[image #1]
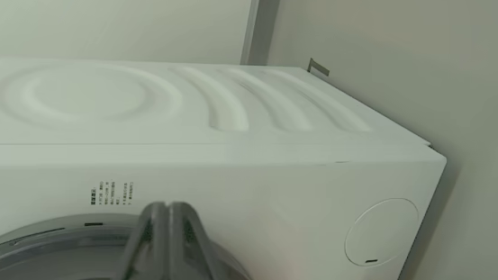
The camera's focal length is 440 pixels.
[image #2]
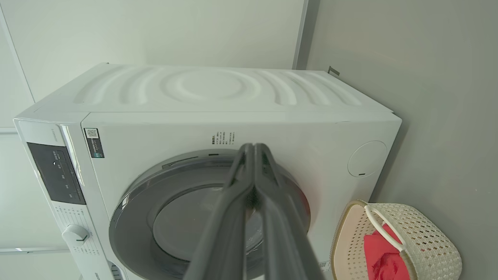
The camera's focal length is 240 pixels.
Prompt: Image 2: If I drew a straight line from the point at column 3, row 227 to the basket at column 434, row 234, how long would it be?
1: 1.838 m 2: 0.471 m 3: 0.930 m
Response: 1

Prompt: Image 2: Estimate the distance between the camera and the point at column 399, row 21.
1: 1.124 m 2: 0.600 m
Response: 2

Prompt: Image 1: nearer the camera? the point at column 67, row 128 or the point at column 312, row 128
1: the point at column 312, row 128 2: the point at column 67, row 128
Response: 2

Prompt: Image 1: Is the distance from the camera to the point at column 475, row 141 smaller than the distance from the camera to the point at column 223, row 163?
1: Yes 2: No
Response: 2

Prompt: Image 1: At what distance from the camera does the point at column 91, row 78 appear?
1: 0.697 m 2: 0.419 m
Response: 1

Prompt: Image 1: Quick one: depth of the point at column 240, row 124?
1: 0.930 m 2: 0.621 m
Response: 2

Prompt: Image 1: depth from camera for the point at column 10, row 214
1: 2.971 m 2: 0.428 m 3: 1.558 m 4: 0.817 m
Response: 2

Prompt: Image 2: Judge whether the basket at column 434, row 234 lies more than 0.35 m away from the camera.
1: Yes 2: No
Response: 1

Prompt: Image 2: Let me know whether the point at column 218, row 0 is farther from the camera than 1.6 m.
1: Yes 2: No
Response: 2

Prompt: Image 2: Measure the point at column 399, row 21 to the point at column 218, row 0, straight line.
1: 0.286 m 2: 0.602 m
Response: 2

